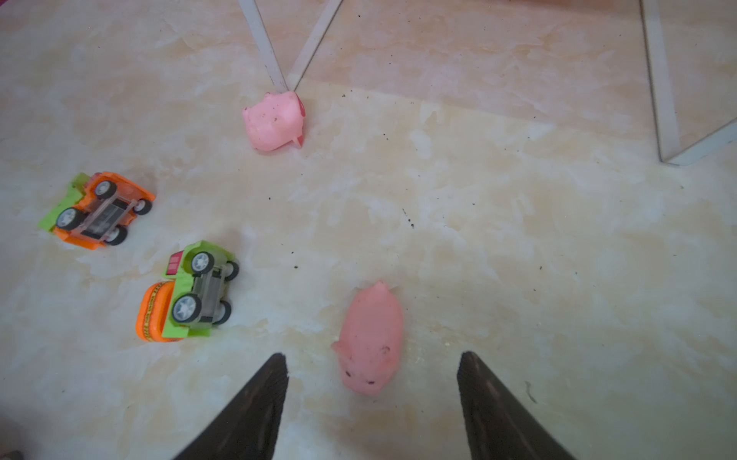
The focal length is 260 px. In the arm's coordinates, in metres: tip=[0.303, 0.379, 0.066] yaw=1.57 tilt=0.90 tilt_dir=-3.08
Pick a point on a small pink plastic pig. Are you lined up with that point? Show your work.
Small pink plastic pig: pixel (367, 347)
Going straight down, the gripper lands at: (374, 361)
Error right in the picture ≈ -0.003 m
Error up in the picture ≈ 0.006 m
Picture right, in the arm's axes = (cos(yaw), sin(yaw)) = (cos(1.57), sin(1.57)) = (0.001, 1.000)
Picture up, in the arm's axes = (-sin(yaw), cos(yaw)) = (-1.000, 0.001)
Move = error right × picture right + error up × picture up = -0.003 × (0.001, 1.000) + 0.006 × (-1.000, 0.001) = (-0.006, -0.003) m
Target = tip + move = (0.303, 0.379) + (-0.006, -0.003) = (0.297, 0.376) m
Length of the move = √((-0.006)² + (-0.003)²) = 0.007 m
Lined up (within 0.02 m)? 0.007 < 0.02, so yes
